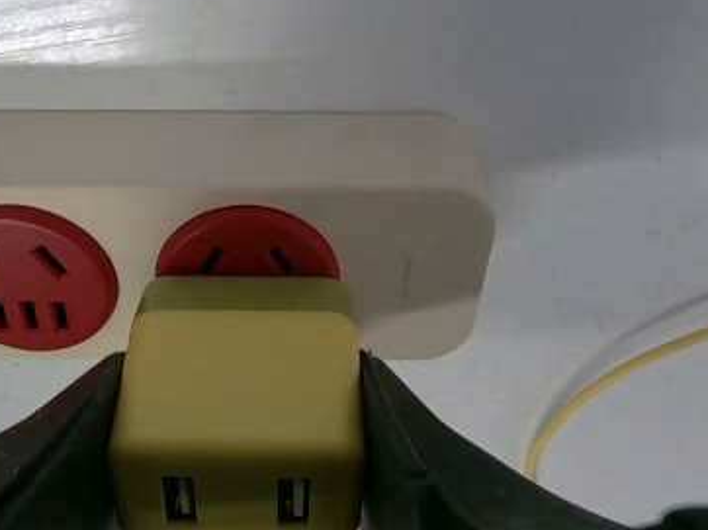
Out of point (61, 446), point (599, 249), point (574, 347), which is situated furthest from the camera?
point (574, 347)

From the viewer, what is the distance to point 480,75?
0.514 ft

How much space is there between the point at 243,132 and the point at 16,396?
0.358 feet

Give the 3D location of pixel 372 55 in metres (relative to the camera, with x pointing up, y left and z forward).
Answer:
(0.041, -0.003, 0.152)

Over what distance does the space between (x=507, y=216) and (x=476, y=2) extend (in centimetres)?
5.1

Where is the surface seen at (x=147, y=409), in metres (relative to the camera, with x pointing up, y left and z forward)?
(-0.023, 0.033, 0.119)

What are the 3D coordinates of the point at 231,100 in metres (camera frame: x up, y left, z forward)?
(0.033, 0.025, 0.154)

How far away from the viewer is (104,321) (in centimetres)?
15.0

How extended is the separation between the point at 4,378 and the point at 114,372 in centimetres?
9.0

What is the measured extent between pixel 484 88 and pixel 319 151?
0.037 meters

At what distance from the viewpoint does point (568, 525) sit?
0.235 ft

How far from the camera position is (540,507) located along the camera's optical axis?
0.259 feet

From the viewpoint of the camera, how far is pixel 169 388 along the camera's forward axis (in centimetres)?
12.2

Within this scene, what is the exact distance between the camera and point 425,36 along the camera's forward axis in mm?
150

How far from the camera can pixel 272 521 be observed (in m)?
0.123

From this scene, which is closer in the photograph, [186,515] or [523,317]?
[186,515]

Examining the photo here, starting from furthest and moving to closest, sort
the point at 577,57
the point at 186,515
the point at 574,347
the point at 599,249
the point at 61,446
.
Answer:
the point at 574,347 → the point at 599,249 → the point at 577,57 → the point at 186,515 → the point at 61,446

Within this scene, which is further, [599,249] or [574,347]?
[574,347]

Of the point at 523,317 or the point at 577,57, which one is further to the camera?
the point at 523,317

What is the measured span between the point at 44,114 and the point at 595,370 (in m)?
0.156

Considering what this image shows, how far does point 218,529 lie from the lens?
123mm

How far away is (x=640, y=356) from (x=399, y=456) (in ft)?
0.456

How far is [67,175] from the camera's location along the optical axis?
13.5cm
